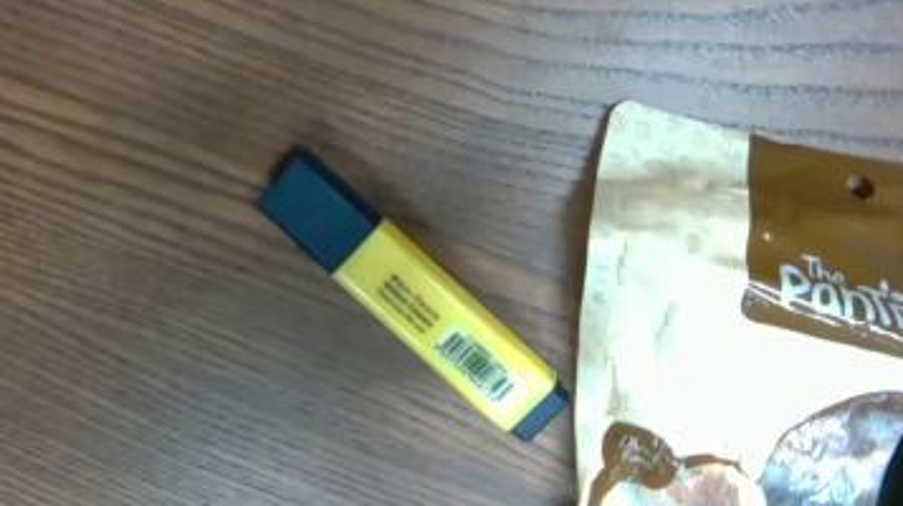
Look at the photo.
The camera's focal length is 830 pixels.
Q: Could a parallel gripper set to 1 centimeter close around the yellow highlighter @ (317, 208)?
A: Nope
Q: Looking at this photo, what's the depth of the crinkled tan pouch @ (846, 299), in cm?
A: I'd say 22.5 centimeters.
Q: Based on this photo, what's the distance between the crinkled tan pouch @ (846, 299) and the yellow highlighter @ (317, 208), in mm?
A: My estimate is 152 millimeters.
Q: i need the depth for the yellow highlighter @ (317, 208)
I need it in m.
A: I'd estimate 0.252 meters.
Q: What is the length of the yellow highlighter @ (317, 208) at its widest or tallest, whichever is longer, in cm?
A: Looks like 11.5 centimeters.
